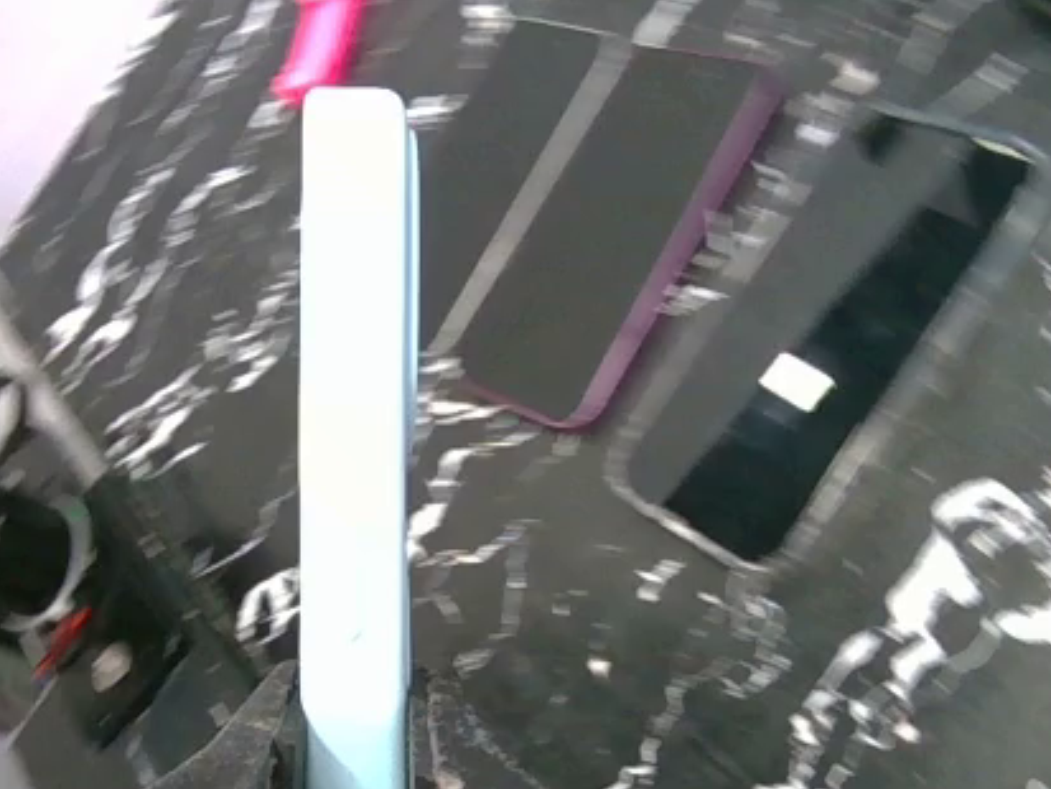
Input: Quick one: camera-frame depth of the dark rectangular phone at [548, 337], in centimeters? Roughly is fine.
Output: 41 cm
